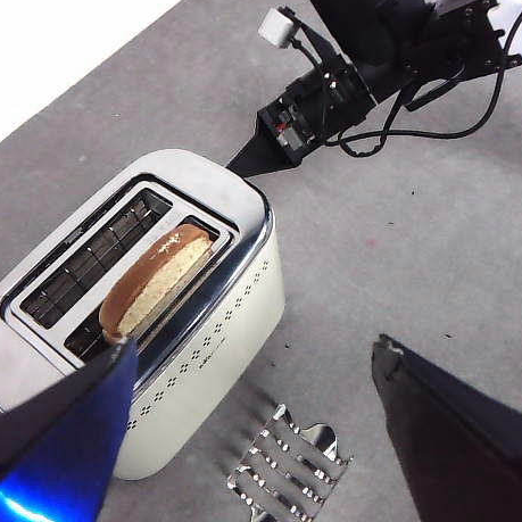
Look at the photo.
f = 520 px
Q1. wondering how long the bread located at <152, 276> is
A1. 9.4 cm

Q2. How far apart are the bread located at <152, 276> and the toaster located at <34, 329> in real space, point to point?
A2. 11.0 cm

